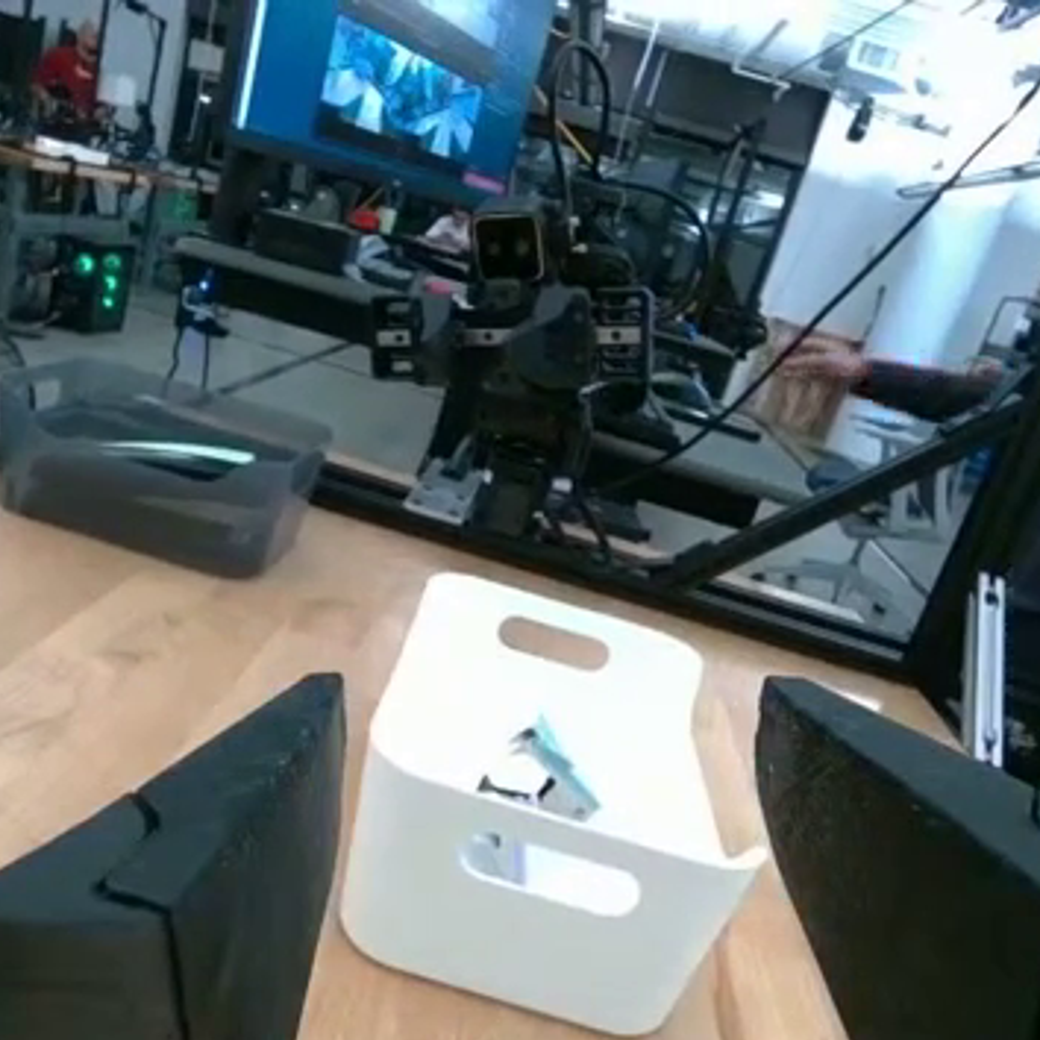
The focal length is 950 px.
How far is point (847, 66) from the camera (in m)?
4.354
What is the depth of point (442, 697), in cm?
49.2
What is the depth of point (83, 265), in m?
4.702
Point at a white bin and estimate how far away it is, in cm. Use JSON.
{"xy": [583, 944], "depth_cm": 31.6}
